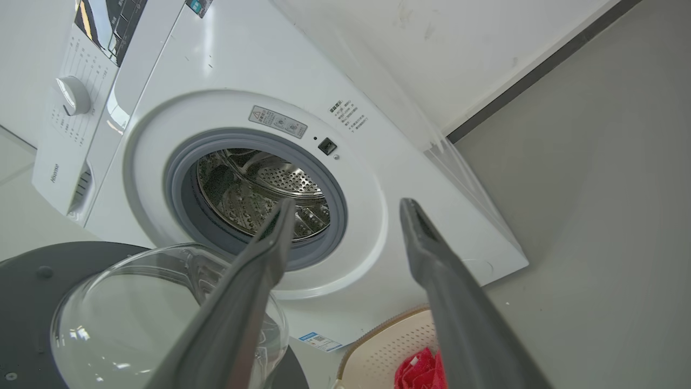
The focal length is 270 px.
Q1. How far is the drum near x=254, y=183 from me, looking through this camera?
a) 92.5 cm
b) 150.4 cm
A1. a

Q2. Need to know the nearer one: the surface at x=65, y=104 or the surface at x=500, y=282.
a) the surface at x=65, y=104
b) the surface at x=500, y=282
A2. a

Q3. Guess how far the surface at x=540, y=135 is from the lens.
a) 72.5 cm
b) 198.1 cm
c) 119.8 cm
d) 327.5 cm
A3. a

Q4. What is the true 3D distance from the drum near x=254, y=183 to the surface at x=625, y=249?
a) 94.5 cm
b) 24.8 cm
c) 48.4 cm
d) 12.7 cm
A4. a

Q5. The surface at x=414, y=57 to the surface at x=130, y=190, how far?
a) 40.2 cm
b) 83.3 cm
A5. b

Q6. How far away does the surface at x=625, y=249 sit from the point where this was shot?
a) 200.4 cm
b) 72.9 cm
c) 120.9 cm
d) 44.0 cm
A6. d

